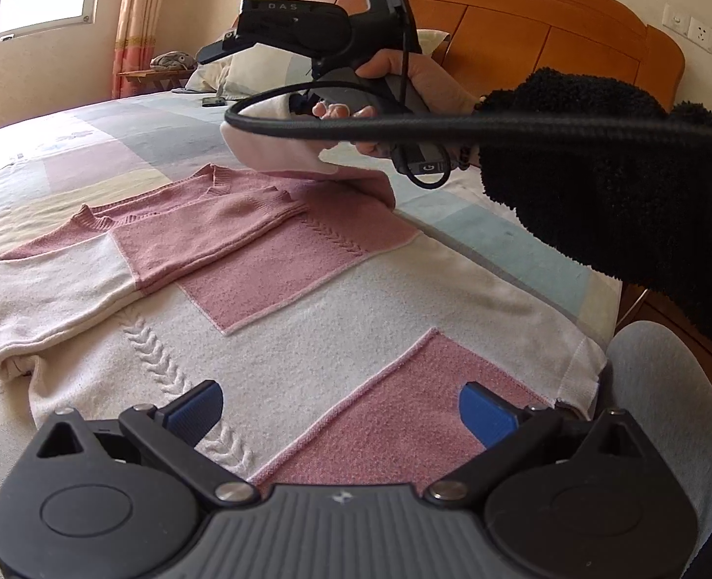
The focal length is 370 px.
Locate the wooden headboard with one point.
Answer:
(541, 41)

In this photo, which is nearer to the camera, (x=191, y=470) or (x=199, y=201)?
(x=191, y=470)

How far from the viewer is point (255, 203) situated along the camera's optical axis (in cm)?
40.2

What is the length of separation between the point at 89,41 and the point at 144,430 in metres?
2.443

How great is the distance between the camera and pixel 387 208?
0.461m

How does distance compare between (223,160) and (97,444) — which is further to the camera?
(223,160)

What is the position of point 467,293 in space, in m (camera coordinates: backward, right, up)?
(-0.354, 0.111, -0.003)

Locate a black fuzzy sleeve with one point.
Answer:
(614,183)

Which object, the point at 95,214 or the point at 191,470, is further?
the point at 95,214

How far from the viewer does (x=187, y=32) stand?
173.9cm

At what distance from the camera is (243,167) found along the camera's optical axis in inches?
20.20

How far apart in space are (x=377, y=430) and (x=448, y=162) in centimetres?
19.4

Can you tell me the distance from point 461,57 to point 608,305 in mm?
754

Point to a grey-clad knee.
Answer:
(663, 384)

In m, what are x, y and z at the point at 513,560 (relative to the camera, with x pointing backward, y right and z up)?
(-0.038, 0.023, -0.039)

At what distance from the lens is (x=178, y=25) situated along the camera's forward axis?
5.454ft

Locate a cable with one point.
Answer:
(443,127)

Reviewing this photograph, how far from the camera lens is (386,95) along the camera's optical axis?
25.4 cm

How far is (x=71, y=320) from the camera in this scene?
205 mm

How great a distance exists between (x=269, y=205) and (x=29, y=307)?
0.280 m

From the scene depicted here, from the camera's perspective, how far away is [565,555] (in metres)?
0.036
